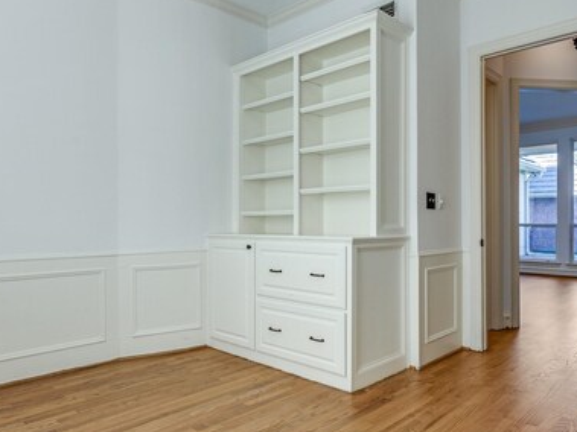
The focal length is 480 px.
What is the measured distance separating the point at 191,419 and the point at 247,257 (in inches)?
51.5

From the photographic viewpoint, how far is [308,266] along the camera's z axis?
121 inches

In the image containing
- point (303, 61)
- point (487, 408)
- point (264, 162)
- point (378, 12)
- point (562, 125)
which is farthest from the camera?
point (562, 125)

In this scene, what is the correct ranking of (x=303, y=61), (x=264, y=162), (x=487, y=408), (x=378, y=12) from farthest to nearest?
1. (x=264, y=162)
2. (x=303, y=61)
3. (x=378, y=12)
4. (x=487, y=408)

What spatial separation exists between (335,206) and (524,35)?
184 centimetres

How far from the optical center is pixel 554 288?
22.4 ft

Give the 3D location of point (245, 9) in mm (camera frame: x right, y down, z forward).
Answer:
(-359, -1814, 4239)

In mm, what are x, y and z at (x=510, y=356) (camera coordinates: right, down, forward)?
(1656, 1046, 3385)

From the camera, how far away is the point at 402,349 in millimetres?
3156

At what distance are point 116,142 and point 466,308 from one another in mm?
2940

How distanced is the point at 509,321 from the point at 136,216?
11.2 ft

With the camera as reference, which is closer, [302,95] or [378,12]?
[378,12]

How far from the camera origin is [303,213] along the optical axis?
139 inches

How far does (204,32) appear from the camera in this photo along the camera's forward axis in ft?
13.2

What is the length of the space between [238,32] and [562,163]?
6915mm

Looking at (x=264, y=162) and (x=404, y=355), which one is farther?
(x=264, y=162)

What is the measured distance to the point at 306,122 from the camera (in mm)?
3616

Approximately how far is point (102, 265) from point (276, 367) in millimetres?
1440

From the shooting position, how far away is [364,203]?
3509 millimetres

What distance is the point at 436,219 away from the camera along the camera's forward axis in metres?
3.34

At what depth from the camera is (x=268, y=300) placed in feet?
11.1

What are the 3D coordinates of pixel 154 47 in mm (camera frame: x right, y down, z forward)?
(-1020, -1302, 3795)

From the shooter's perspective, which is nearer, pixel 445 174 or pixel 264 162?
pixel 445 174
